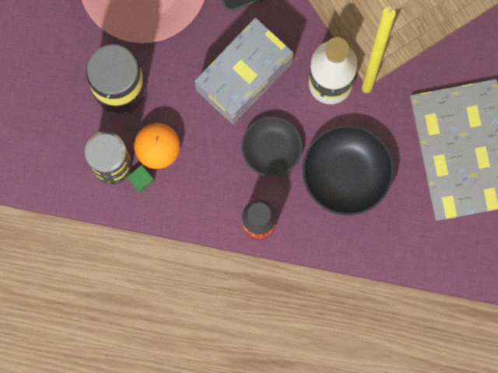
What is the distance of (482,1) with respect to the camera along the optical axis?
2741 millimetres

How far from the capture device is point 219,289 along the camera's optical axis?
3541 mm

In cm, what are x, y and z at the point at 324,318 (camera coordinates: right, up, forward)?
(13.4, -23.4, 353.4)

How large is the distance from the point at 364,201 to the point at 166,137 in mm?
282

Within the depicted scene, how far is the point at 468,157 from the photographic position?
271.4 centimetres

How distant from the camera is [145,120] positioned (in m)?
2.734

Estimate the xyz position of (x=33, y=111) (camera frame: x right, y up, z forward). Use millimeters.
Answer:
(-295, 103, 2737)

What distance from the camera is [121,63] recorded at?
2598 mm

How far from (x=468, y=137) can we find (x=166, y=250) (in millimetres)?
962

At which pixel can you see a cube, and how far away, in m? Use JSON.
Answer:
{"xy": [140, 179], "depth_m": 2.699}

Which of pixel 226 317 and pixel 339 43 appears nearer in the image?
pixel 339 43

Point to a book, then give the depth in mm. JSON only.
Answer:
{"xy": [460, 147], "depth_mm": 2716}

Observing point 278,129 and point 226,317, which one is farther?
point 226,317

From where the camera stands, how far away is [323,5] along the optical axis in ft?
8.994

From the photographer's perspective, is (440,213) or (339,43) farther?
(440,213)

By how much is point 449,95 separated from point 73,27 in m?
0.525

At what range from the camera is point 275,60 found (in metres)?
2.669

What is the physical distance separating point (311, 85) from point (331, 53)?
0.188 metres

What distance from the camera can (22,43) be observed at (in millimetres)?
2750
